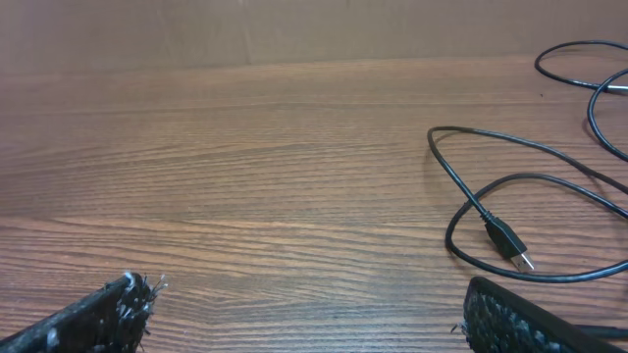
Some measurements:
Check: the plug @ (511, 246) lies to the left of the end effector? nope
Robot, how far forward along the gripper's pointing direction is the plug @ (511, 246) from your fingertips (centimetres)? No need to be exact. 12 centimetres
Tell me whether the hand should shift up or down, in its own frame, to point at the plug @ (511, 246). down
